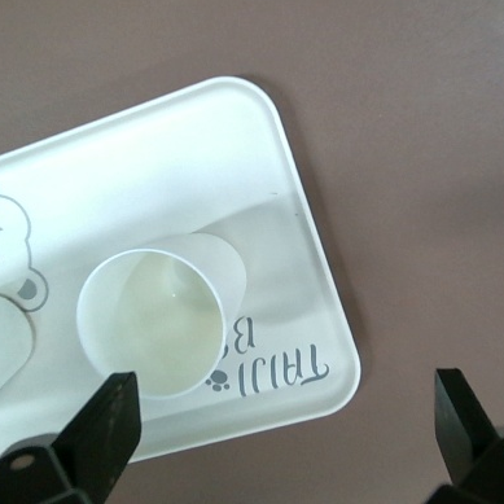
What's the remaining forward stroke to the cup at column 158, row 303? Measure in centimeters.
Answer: Roughly 15.1 centimeters.
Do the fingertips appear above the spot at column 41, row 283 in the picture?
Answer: No.
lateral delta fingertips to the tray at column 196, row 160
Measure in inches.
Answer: It's 2.5 inches to the left.
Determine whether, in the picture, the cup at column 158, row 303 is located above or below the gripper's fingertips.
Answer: In the picture, the cup at column 158, row 303 is above the gripper's fingertips.
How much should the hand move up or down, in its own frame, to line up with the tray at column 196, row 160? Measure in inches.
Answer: It's 2.5 inches up in the gripper's frame.
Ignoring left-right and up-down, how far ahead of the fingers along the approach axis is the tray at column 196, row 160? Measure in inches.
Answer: The tray at column 196, row 160 is 6.3 inches ahead.
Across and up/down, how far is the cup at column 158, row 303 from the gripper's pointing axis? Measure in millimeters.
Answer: Go 89 millimeters to the left and 26 millimeters down.
